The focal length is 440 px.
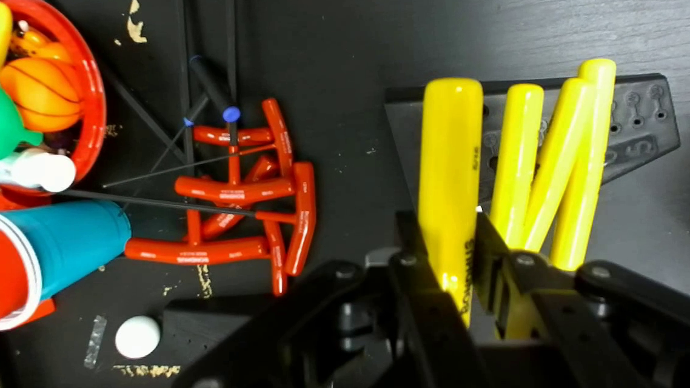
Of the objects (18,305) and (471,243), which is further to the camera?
(18,305)

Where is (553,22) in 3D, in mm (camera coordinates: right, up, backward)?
(153, 126, -321)

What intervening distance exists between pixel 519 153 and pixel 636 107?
6.82 inches

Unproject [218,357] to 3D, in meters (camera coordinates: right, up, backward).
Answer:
(-0.025, -0.033, -0.090)

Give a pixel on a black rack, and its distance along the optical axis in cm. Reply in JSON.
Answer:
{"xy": [646, 131], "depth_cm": 30.4}

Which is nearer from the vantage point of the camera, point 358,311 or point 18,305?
point 358,311

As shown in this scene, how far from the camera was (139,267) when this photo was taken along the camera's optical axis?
46.3cm

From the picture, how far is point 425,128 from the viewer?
0.150 m

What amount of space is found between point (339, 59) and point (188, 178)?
0.531ft

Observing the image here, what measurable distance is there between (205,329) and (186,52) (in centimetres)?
25.4

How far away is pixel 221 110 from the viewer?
358 millimetres

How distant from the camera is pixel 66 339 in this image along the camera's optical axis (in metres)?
0.510

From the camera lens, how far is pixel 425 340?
0.088m

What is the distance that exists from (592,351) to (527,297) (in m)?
0.022

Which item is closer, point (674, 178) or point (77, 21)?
point (674, 178)

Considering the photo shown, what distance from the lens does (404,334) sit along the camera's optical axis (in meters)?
0.100

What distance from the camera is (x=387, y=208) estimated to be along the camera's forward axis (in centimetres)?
38.2

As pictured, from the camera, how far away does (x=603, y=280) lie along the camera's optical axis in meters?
0.114
